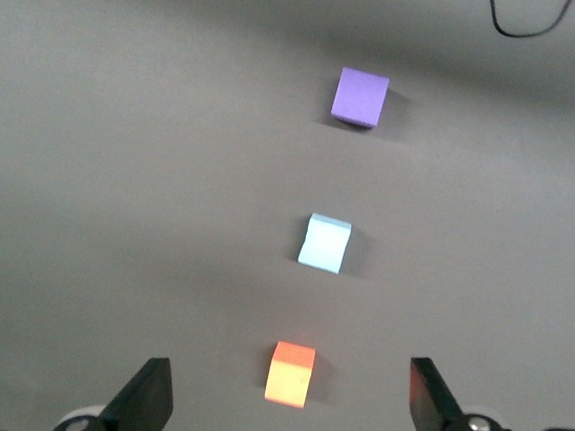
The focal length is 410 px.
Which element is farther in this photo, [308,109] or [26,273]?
[26,273]

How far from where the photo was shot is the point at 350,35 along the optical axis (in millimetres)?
565

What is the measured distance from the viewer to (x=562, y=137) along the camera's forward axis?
0.54 metres

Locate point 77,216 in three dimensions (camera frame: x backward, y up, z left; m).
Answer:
(-0.660, -0.001, 0.332)

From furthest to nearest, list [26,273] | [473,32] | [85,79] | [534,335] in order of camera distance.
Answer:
[26,273] → [85,79] → [534,335] → [473,32]

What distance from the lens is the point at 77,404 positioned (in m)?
0.71

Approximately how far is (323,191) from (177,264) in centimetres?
25.7

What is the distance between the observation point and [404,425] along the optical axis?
2.077 feet

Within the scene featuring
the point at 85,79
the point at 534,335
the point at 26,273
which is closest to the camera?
the point at 534,335

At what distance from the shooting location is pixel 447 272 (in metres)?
0.59

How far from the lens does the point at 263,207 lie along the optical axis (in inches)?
24.28

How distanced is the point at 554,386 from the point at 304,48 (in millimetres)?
629

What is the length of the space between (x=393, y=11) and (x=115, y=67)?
409 mm

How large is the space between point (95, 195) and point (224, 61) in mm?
288

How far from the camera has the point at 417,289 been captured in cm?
60.0

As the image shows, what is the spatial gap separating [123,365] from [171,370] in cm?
8.4

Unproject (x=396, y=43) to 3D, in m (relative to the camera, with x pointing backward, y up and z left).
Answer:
(-0.558, 0.237, -0.151)

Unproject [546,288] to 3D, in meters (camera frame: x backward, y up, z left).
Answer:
(-0.573, -0.108, -0.382)

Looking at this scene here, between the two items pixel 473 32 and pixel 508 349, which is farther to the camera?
pixel 508 349

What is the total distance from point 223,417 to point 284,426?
0.10 meters

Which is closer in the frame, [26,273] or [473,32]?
[473,32]

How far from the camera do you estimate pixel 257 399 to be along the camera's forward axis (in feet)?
2.17

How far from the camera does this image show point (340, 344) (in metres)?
0.63
